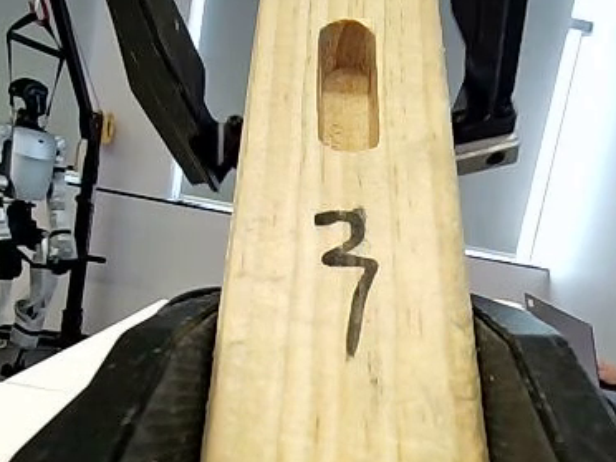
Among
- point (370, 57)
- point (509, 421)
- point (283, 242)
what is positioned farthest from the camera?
point (370, 57)

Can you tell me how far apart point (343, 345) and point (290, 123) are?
43mm

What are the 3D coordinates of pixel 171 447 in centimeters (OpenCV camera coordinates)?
(-1.7, 2.8, 6.5)

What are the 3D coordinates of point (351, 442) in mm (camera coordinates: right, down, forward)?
(6, 29, 67)

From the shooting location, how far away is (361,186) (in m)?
0.088

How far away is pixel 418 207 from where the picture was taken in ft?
0.281

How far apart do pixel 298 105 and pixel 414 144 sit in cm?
2.3

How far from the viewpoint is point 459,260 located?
0.082m

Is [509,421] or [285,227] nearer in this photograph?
[509,421]

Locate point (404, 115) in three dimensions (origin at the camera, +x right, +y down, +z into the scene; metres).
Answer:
(0.018, -0.022, 0.095)

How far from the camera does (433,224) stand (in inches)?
3.30

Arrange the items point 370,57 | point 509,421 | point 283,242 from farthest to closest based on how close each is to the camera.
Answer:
point 370,57, point 283,242, point 509,421

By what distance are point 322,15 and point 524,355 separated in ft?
0.260

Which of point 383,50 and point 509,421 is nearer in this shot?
point 509,421

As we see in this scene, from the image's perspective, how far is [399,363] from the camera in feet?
0.237

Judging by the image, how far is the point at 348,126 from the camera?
0.100 m

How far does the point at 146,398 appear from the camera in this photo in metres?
0.063

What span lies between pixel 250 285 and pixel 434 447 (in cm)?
3.6

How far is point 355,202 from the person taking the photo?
87 millimetres

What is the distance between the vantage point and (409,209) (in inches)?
3.37

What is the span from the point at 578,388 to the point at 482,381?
0.053 ft

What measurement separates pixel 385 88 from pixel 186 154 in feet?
0.221

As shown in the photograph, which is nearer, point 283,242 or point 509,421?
point 509,421
